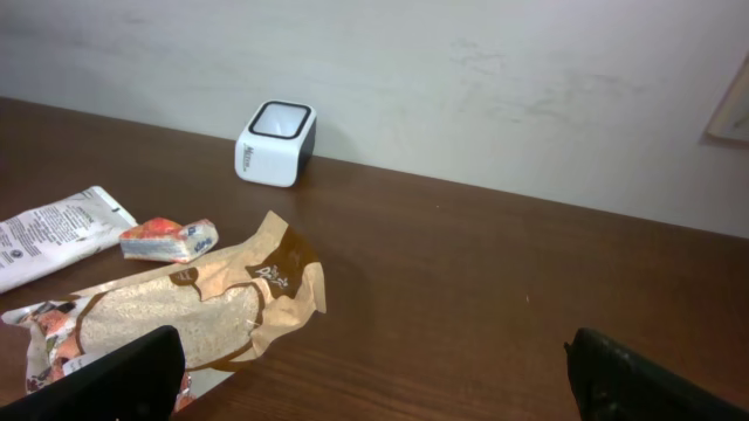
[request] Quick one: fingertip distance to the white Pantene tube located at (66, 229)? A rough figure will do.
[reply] The gap is 38 cm.
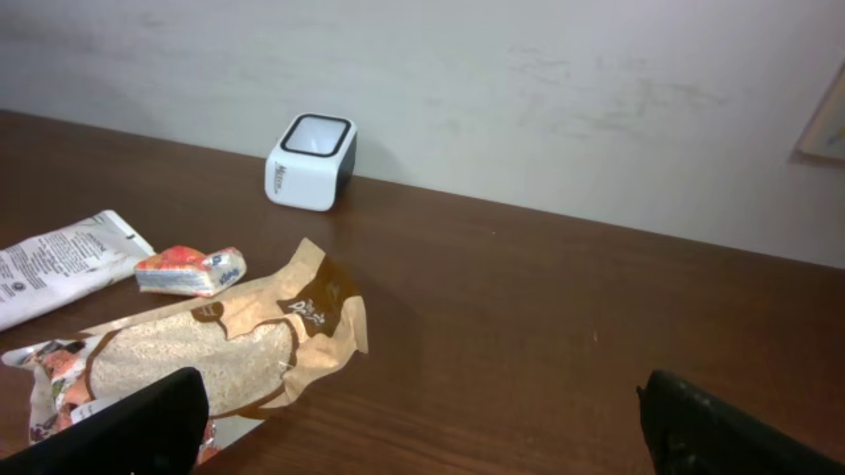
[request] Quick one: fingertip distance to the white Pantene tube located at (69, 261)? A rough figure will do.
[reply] The gap is 38 cm.
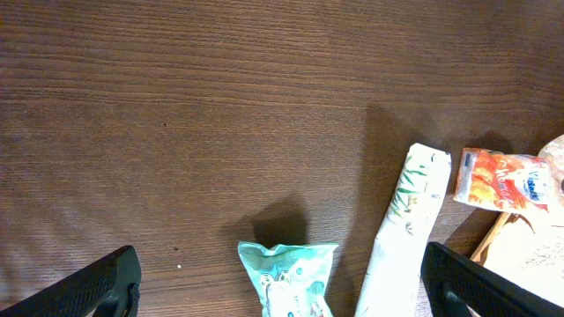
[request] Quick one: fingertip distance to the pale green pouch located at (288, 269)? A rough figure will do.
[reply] The gap is 14 cm.
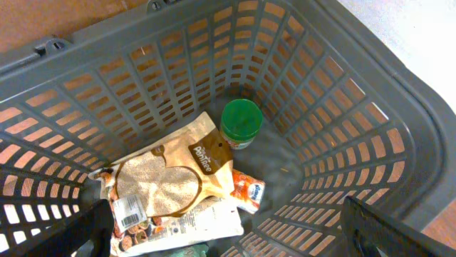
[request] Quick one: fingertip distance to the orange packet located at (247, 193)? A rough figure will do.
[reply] The gap is 30 cm.
